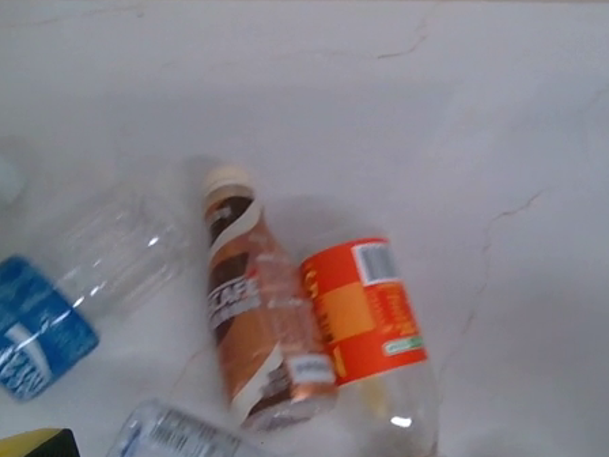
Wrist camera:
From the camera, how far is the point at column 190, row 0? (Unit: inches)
17.7 inches
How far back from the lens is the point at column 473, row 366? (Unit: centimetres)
35.1 centimetres
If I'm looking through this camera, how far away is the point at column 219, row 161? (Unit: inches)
15.2 inches
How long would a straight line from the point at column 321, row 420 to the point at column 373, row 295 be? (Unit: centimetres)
8.7 centimetres
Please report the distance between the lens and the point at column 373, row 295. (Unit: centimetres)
29.4 centimetres
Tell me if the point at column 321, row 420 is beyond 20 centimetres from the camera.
yes
